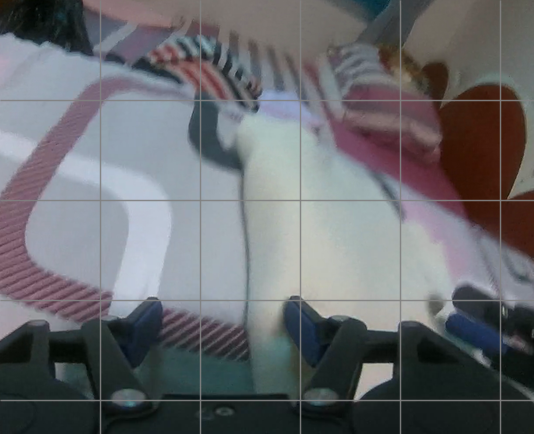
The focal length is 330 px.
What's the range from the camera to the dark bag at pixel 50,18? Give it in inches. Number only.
19.6
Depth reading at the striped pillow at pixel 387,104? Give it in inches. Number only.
47.6
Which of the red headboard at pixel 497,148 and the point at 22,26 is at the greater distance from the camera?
red headboard at pixel 497,148
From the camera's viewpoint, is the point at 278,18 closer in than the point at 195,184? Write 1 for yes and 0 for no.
0
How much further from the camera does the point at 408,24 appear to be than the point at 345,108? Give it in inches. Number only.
10.8
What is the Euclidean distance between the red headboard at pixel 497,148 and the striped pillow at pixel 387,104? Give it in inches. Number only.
22.1
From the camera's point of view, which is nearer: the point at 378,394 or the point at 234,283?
point at 378,394
